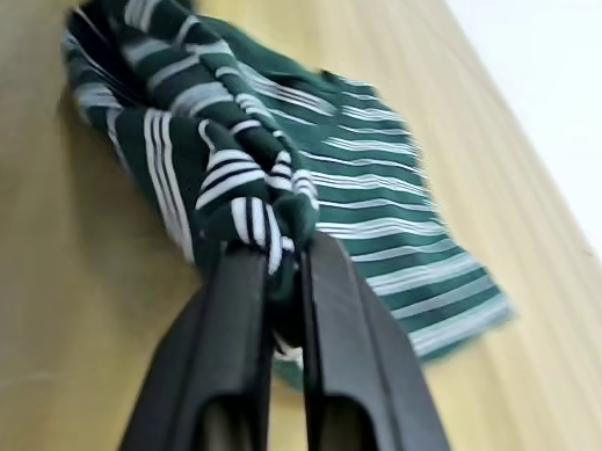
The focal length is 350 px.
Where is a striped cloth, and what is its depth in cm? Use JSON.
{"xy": [249, 118], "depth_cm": 13.8}
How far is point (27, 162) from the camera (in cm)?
16.4
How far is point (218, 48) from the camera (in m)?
0.172
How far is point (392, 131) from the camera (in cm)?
32.7
